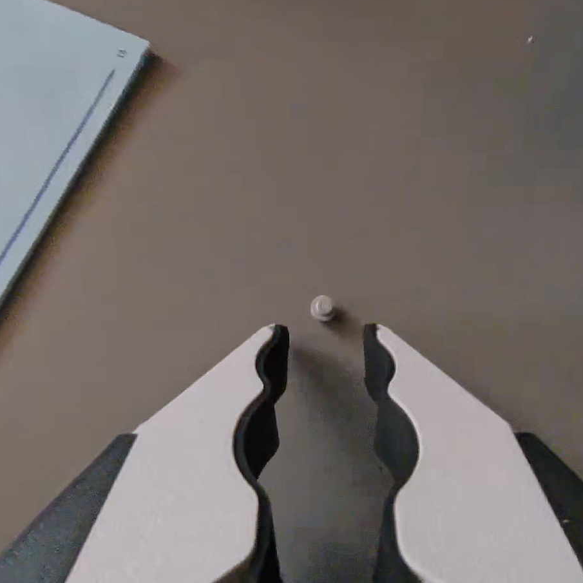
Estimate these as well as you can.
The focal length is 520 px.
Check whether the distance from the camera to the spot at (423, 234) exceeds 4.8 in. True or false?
true

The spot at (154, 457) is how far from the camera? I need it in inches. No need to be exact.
around 3 in

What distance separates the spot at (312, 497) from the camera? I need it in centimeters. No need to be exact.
around 14 cm

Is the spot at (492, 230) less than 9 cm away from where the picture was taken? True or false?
false

